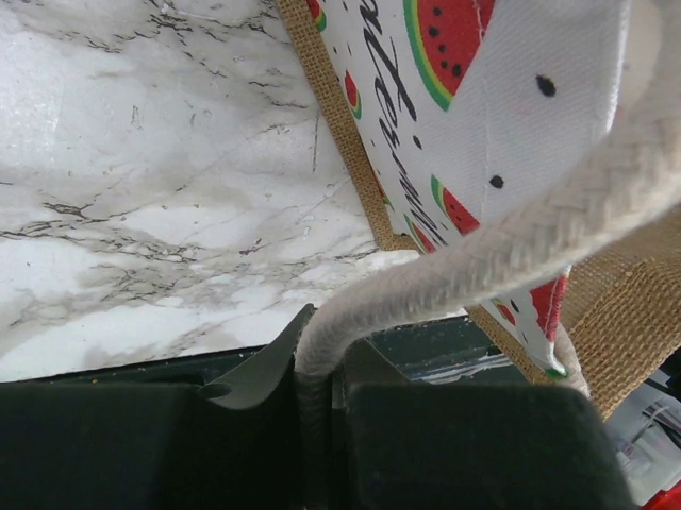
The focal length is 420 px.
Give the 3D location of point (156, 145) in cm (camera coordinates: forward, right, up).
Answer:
(18.4, -8.3, 5.2)

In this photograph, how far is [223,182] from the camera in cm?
20.6

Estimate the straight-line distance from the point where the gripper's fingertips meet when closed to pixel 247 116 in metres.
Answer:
0.103

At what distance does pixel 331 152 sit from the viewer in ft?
0.723

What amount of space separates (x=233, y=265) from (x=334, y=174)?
0.248ft

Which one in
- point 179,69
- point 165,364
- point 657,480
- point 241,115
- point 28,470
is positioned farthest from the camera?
point 657,480

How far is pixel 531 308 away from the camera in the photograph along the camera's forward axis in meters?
0.106

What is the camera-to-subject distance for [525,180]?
83mm

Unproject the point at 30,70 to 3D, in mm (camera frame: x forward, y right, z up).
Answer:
(152, -116, 70)

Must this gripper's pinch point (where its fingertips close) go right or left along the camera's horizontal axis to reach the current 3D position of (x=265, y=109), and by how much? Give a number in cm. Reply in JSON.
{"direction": "left", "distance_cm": 3.0}

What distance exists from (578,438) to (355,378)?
52 millimetres

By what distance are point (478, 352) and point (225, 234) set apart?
277 millimetres

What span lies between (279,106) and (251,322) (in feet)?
0.437

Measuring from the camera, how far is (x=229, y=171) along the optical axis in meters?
0.204

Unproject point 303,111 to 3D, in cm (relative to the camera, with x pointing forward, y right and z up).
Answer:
(20.2, -2.0, 7.3)

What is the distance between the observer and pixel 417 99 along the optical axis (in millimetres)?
114

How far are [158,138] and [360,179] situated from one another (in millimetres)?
103

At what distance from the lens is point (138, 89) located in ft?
0.556

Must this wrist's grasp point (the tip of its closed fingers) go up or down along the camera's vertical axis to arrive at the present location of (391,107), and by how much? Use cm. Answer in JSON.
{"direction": "up", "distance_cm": 7.0}

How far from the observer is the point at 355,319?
75mm

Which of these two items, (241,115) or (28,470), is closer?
(28,470)

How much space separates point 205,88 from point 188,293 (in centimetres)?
11.1

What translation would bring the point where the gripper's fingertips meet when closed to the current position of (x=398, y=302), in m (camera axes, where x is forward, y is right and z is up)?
(-0.079, 0.016, 0.011)

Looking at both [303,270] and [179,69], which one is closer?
[179,69]

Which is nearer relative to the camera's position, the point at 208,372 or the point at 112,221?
the point at 112,221

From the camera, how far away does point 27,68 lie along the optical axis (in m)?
0.152

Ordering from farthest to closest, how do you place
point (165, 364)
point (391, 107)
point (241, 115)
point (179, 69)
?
point (165, 364) > point (241, 115) > point (179, 69) > point (391, 107)
